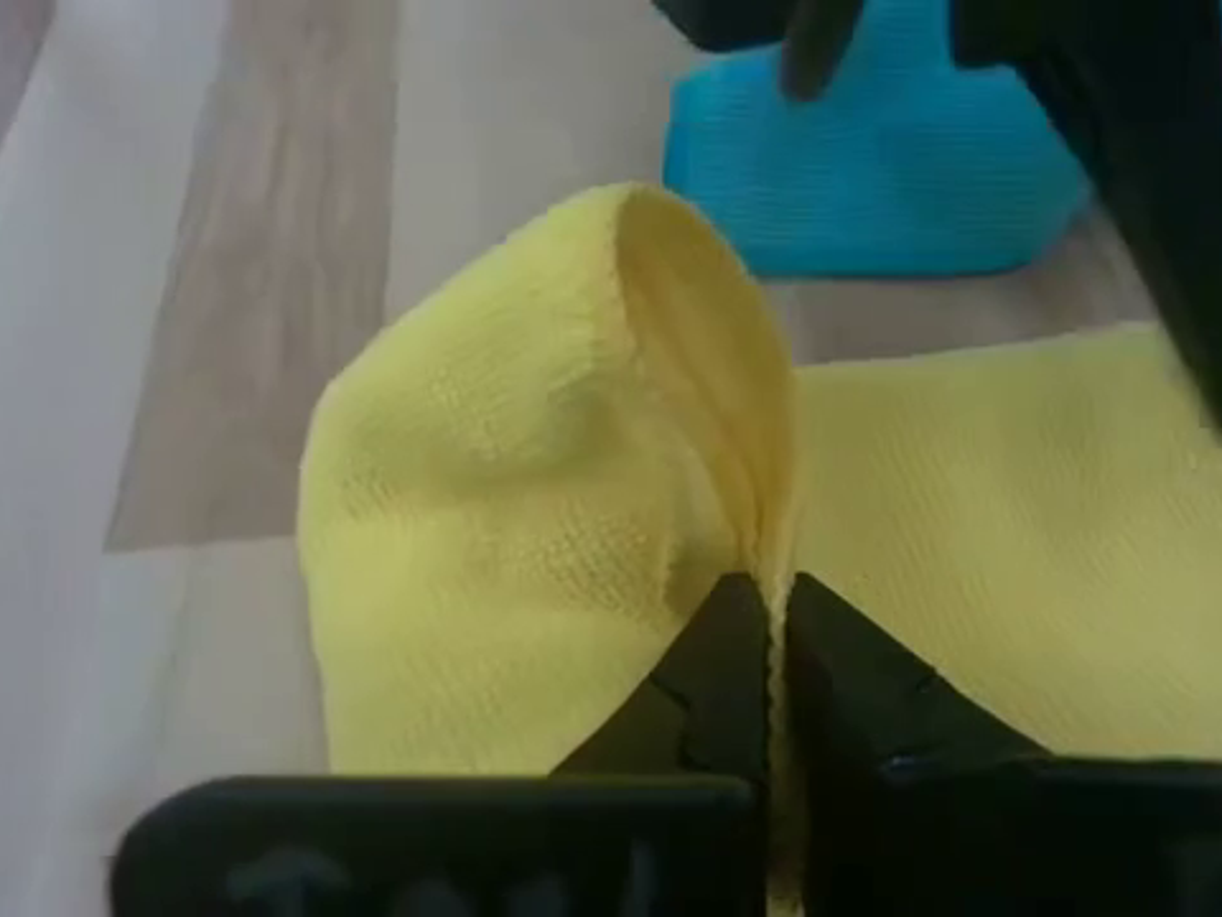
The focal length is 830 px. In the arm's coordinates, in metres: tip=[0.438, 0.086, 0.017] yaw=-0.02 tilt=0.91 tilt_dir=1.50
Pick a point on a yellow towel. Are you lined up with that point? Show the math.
Yellow towel: pixel (1187, 597)
Spot straight below the gripper: (728, 666)
Offset right in the image ~ 0.078 m
Offset up in the image ~ 0.012 m
Image right, in the arm's axes = (cos(yaw), sin(yaw)) = (cos(-0.02), sin(-0.02)) = (1.000, -0.020)
Image up, in the arm's axes = (-sin(yaw), cos(yaw)) = (0.020, 1.000)
Move = offset right * image right + offset up * image up = 0.078 * (1.000, -0.020) + 0.012 * (0.020, 1.000) = (0.078, 0.010) m
Target = tip + move = (0.438, 0.086) + (0.078, 0.010) = (0.516, 0.096) m
Distance to move = sqrt(0.078**2 + 0.010**2) = 0.079 m
Lined up (within 0.02 m)? 0.079 >= 0.02, so no
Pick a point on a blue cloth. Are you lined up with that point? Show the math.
Blue cloth: pixel (910, 177)
Spot straight below the gripper: (728, 666)
Offset right in the image ~ 0.041 m
Offset up in the image ~ 0.104 m
Image right, in the arm's axes = (cos(yaw), sin(yaw)) = (cos(-0.02), sin(-0.02)) = (1.000, -0.020)
Image up, in the arm's axes = (-sin(yaw), cos(yaw)) = (0.020, 1.000)
Move = offset right * image right + offset up * image up = 0.041 * (1.000, -0.020) + 0.104 * (0.020, 1.000) = (0.043, 0.103) m
Target = tip + move = (0.438, 0.086) + (0.043, 0.103) = (0.481, 0.189) m
Distance to move = sqrt(0.043**2 + 0.103**2) = 0.112 m
Lined up (within 0.02 m)? 0.112 >= 0.02, so no
